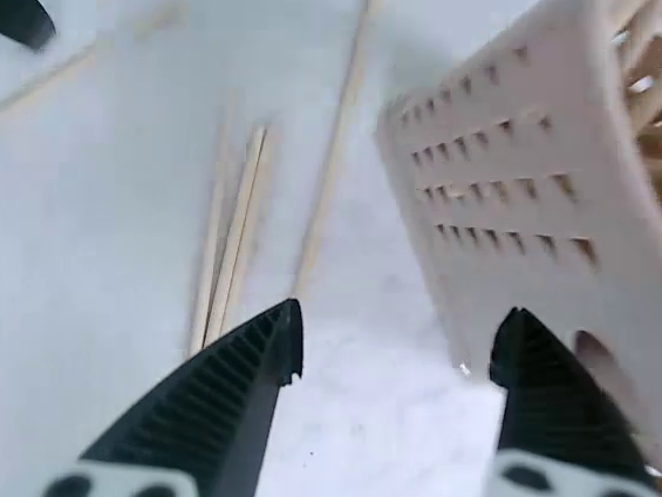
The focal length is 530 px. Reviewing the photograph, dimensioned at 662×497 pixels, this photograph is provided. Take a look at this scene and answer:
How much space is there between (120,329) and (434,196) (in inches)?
5.95

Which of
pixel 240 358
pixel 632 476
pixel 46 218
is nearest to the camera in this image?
pixel 632 476

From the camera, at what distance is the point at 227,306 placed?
245 millimetres

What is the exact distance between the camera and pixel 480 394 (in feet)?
0.89

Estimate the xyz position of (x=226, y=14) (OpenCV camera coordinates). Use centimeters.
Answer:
(-4.8, -10.8, 24.2)

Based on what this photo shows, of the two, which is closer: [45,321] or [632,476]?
[632,476]

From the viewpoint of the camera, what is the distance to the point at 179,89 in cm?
23.8

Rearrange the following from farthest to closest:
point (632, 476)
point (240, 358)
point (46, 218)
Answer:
point (46, 218) > point (240, 358) > point (632, 476)

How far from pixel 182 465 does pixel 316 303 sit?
173mm

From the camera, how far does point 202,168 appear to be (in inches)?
9.47

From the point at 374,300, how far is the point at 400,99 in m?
0.10

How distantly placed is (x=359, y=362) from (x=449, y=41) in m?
0.17

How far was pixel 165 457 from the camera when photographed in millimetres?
83

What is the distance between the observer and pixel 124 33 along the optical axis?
234 mm

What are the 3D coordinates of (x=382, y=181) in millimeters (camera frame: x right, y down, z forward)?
(25, -33, 258)

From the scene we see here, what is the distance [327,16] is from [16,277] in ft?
0.60

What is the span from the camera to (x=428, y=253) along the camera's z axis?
0.26 meters

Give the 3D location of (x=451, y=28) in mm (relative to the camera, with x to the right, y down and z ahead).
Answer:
(60, -110, 263)

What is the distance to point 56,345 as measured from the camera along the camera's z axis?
233 mm

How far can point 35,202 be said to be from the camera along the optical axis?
0.752ft

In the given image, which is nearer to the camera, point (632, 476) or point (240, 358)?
point (632, 476)

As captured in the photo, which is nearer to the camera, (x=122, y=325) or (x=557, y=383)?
(x=557, y=383)

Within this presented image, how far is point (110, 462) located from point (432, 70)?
0.763 ft
